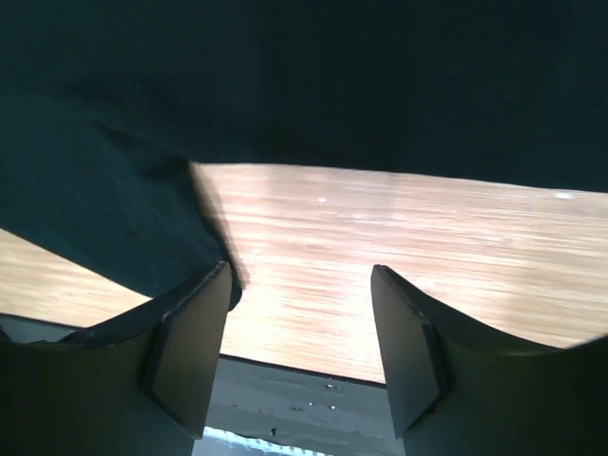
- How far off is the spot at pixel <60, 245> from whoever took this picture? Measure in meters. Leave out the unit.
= 0.265
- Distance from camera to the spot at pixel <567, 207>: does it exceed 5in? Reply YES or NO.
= YES
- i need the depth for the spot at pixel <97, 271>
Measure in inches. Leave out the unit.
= 10.7
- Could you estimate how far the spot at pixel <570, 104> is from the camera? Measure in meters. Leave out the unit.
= 0.147
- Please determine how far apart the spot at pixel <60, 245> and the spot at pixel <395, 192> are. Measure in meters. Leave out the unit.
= 0.238
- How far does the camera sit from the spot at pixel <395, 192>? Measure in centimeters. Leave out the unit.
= 18.6
